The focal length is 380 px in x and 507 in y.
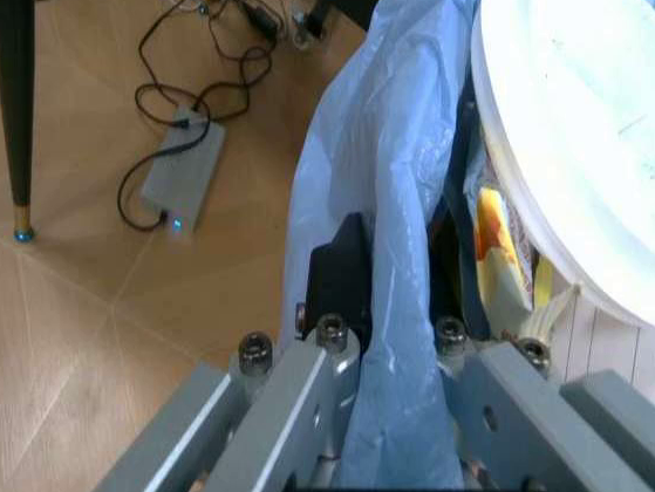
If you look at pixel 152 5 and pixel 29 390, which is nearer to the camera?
pixel 29 390

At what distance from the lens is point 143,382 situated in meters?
0.821

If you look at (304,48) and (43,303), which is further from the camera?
(304,48)

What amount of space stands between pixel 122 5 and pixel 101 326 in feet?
2.443

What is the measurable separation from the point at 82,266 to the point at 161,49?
1.814 ft

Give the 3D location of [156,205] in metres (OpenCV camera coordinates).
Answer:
(-0.417, -0.074, 0.938)

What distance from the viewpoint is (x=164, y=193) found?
0.951 meters

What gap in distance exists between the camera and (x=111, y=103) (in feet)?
3.321

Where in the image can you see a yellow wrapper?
[499,248]

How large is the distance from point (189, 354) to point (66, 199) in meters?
0.390

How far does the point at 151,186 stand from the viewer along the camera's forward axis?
945 mm

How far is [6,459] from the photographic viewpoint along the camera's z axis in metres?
0.695

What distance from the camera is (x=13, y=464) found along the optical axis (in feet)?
2.287

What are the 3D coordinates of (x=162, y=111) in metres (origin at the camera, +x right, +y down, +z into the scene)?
(-0.458, -0.280, 1.063)

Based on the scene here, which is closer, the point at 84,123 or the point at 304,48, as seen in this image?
the point at 84,123

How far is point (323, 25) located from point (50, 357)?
3.478ft

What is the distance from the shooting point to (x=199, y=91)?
113.8 cm

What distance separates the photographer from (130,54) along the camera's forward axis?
3.568 feet
